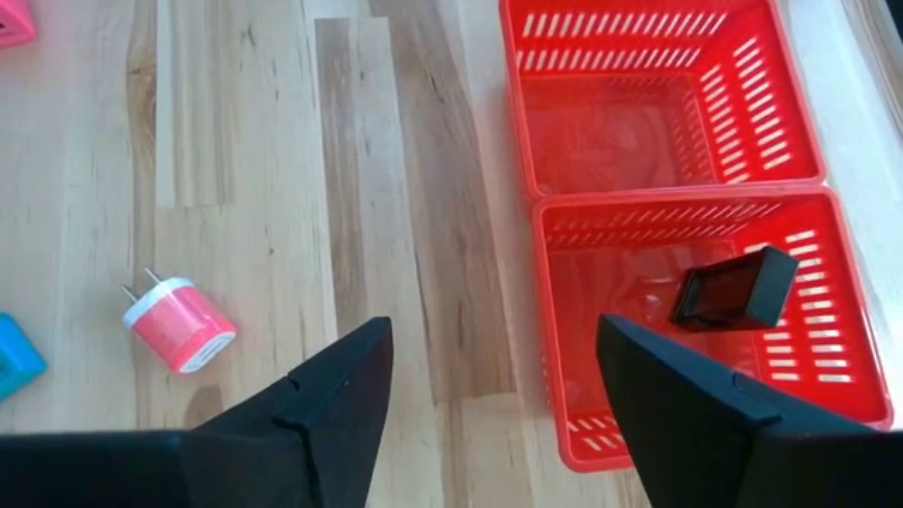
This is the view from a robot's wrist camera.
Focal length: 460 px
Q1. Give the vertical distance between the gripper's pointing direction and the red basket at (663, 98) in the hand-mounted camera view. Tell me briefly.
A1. A correction of 4.7 centimeters up.

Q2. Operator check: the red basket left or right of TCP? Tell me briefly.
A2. That's right.

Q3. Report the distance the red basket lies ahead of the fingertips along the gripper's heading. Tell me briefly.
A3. 21.2 centimeters or so.

